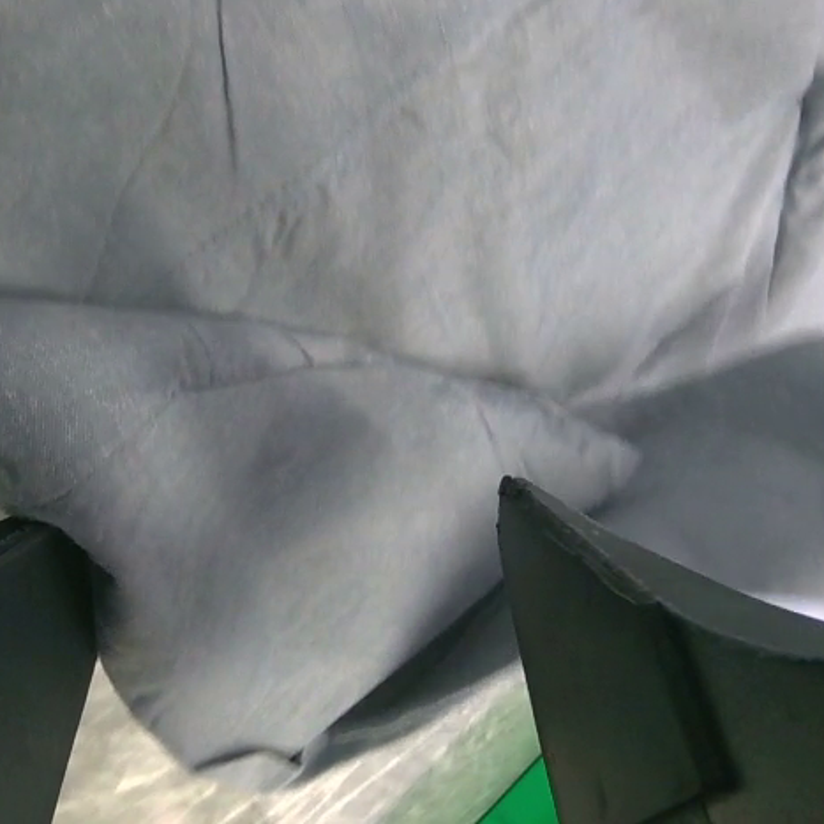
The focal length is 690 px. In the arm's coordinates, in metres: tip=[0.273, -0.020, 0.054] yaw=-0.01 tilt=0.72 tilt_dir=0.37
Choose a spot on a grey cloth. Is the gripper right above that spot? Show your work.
Grey cloth: at (223, 272)
Where the gripper would land: (251, 431)
Error right in the picture ≈ 0.006 m, ignoring height (the point only appears left of the landing spot because of the viewpoint)
Error up in the picture ≈ 0.033 m
Picture right, in the arm's axes = (cos(yaw), sin(yaw)) = (cos(-0.01), sin(-0.01)) = (1.000, -0.010)
Picture up, in the arm's axes = (-sin(yaw), cos(yaw)) = (0.010, 1.000)
Move = error right × picture right + error up × picture up = 0.006 × (1.000, -0.010) + 0.033 × (0.010, 1.000) = (0.006, 0.033) m
Target = tip + move = (0.273, -0.020) + (0.006, 0.033) = (0.279, 0.013) m
Distance to move = √(0.006² + 0.033²) = 0.034 m
Lined up (within 0.02 m)? 0.034 ≥ 0.02, so no
